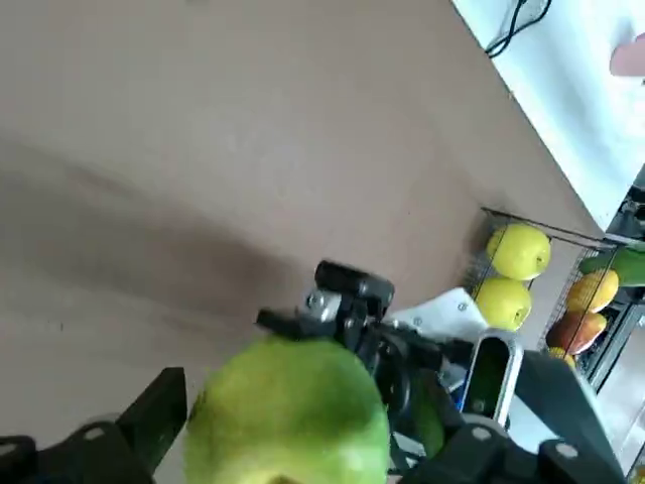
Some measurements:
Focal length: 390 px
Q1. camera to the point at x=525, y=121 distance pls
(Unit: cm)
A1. 76.8 centimetres.

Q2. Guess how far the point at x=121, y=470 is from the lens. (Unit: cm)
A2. 7.8 centimetres.

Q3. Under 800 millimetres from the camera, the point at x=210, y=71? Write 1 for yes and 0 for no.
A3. 1

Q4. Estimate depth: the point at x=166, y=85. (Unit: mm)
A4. 418 millimetres.

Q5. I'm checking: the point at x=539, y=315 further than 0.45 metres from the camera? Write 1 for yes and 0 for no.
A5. 1

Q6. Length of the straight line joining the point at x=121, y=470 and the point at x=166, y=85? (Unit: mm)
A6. 425 millimetres.

